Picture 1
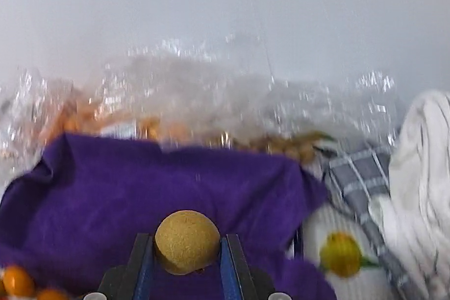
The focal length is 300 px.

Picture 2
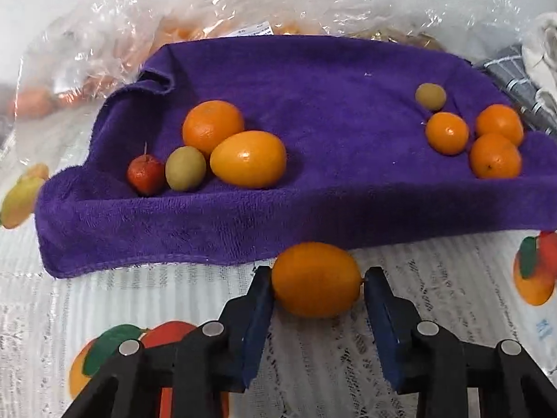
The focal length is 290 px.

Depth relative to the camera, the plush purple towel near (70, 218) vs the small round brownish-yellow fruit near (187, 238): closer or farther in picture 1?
farther
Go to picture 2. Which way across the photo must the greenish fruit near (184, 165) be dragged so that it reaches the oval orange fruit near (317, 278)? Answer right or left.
right
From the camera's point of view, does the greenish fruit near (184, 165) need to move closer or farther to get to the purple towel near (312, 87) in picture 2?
farther
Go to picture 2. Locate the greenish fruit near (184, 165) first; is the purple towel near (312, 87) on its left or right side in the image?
right
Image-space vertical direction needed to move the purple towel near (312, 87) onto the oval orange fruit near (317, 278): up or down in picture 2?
down
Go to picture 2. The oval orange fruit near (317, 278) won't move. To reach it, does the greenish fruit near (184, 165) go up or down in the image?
down
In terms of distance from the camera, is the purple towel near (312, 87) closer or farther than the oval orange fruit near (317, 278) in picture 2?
farther
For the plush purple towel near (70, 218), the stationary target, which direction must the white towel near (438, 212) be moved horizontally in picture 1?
left
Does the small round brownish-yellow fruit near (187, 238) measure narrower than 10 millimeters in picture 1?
no
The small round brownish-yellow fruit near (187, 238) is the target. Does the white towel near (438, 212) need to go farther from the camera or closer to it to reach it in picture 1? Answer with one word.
closer
